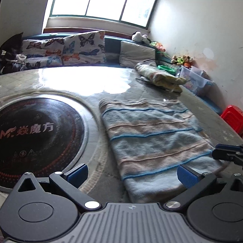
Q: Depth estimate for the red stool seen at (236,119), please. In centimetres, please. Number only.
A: 104
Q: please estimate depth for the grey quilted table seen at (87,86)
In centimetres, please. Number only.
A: 38
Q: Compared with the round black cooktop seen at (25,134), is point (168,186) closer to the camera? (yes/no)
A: yes
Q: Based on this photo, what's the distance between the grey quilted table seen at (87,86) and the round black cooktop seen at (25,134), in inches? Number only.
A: 9
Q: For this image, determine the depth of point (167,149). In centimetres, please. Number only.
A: 21
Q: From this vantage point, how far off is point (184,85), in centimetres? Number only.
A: 168
